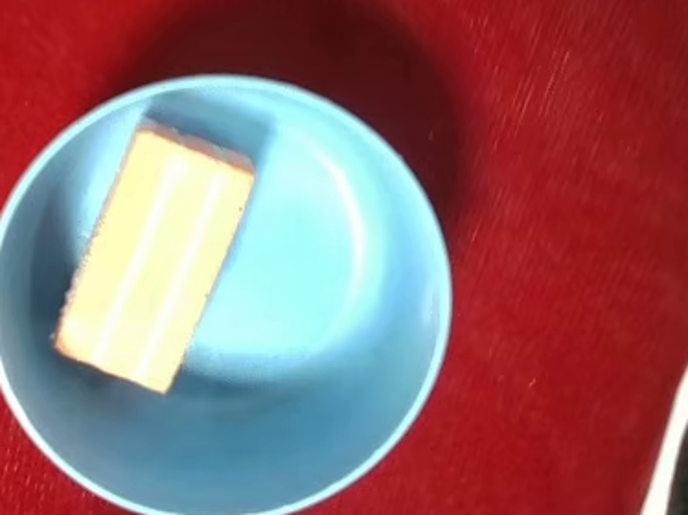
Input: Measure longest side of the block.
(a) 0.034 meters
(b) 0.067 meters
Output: b
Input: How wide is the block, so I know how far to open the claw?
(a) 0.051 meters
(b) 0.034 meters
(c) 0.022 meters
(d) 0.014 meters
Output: b
